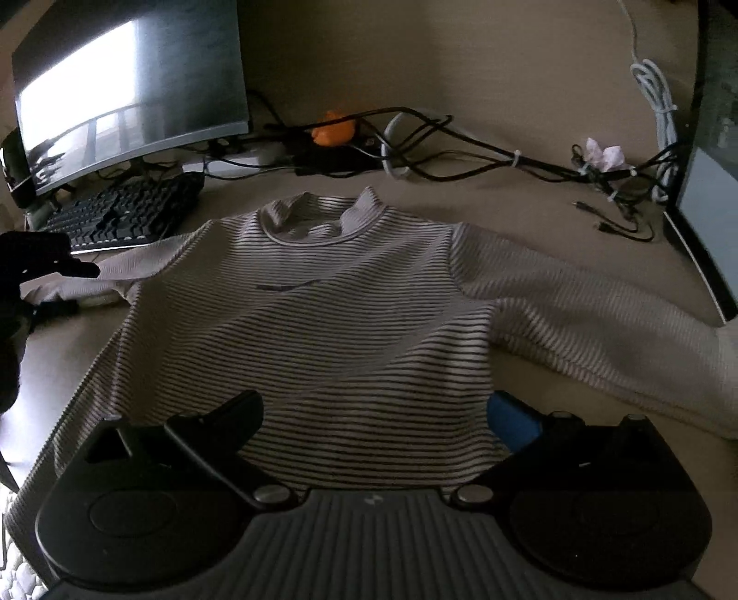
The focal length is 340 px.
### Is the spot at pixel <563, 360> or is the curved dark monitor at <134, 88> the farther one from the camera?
the curved dark monitor at <134, 88>

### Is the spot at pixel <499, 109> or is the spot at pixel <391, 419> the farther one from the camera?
the spot at pixel <499, 109>

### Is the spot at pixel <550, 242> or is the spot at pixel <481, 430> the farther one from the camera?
the spot at pixel <550, 242>

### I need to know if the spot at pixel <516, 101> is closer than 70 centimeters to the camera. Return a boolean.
true

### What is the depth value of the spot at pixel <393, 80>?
about 36 centimeters

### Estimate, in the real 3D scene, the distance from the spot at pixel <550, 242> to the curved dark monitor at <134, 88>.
about 55 centimeters

